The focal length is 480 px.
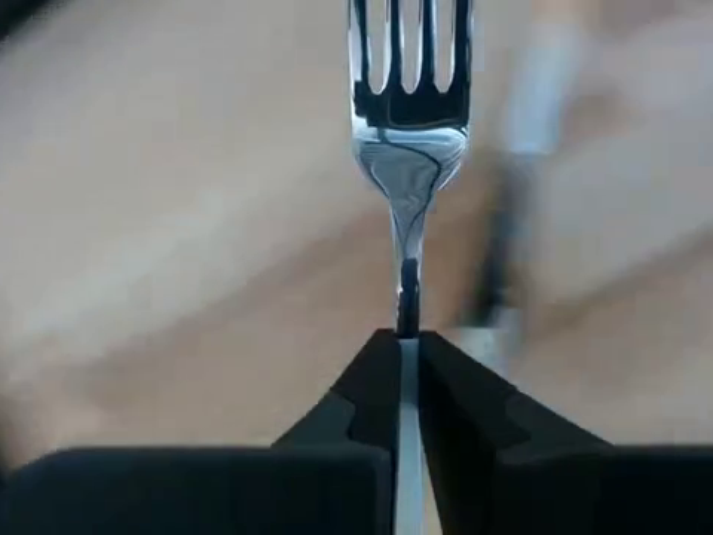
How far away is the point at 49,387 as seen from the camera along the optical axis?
199 mm

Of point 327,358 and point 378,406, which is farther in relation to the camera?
point 327,358

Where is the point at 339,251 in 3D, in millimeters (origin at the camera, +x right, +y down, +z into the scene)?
(-6, -6, 177)

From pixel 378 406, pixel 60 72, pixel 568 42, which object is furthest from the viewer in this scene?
pixel 60 72

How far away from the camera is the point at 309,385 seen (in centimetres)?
18.5

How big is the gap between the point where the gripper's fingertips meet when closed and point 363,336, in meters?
0.07

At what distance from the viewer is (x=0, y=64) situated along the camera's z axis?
0.19 m

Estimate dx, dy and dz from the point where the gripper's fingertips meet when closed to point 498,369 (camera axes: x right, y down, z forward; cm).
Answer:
(3.9, 1.7, 6.6)

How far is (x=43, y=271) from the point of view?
194 millimetres

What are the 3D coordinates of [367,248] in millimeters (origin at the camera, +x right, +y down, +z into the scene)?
(4, -7, 176)

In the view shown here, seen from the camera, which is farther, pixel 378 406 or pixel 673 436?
pixel 673 436

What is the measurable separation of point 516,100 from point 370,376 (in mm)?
124

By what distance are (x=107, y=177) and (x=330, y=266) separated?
0.303ft

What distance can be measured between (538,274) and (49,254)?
7.39 inches

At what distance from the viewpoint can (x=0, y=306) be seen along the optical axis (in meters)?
0.20

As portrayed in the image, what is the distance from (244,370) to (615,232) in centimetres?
14.5

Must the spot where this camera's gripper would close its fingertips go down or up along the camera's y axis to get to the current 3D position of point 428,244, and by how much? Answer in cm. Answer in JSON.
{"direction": "up", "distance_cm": 2.9}

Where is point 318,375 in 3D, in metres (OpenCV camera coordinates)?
(-0.014, 0.041, 0.184)

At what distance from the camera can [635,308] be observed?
0.17 metres

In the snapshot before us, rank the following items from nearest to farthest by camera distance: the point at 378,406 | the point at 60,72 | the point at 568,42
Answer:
the point at 378,406, the point at 568,42, the point at 60,72

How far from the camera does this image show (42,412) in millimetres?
201

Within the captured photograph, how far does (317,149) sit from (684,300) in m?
0.14

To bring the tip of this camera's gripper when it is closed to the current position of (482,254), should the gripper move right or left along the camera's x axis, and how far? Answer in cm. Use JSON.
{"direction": "right", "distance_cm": 3.2}

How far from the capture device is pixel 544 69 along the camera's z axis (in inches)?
6.32

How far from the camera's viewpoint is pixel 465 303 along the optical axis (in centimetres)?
17.3

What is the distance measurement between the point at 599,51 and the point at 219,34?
0.431ft
